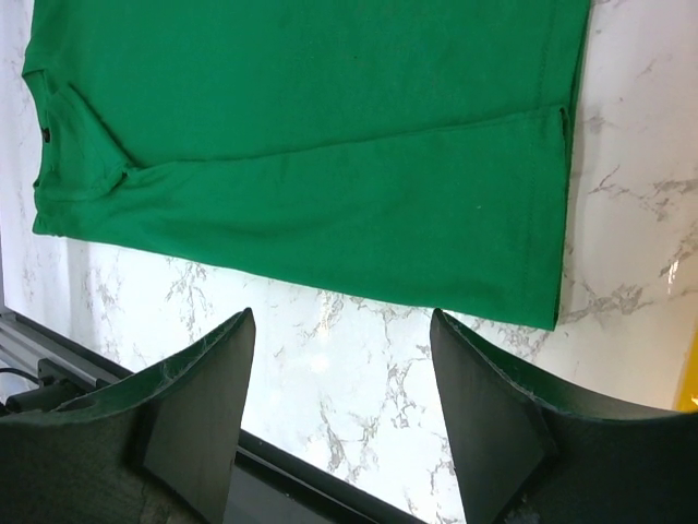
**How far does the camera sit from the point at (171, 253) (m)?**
Roughly 0.390 m.

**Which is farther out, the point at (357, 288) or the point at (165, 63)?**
the point at (165, 63)

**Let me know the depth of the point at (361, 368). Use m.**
Approximately 0.286 m.

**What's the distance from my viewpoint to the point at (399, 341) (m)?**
I'd estimate 0.267 m.

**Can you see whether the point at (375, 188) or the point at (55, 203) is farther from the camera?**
Farther: the point at (55, 203)

